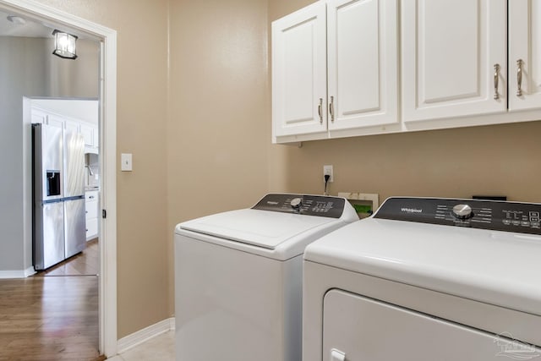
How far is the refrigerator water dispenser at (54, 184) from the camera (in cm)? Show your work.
Endpoints: (53, 170), (54, 196)
Physical size ≈ 32.4 cm
Size in the image = √((54 − 53)² + (196 − 170)²) = 26 px
Focal length ≈ 290 px
Depth = focal length × physical size / size in the image = 290 × 32.4 / 26 = 361.4 cm
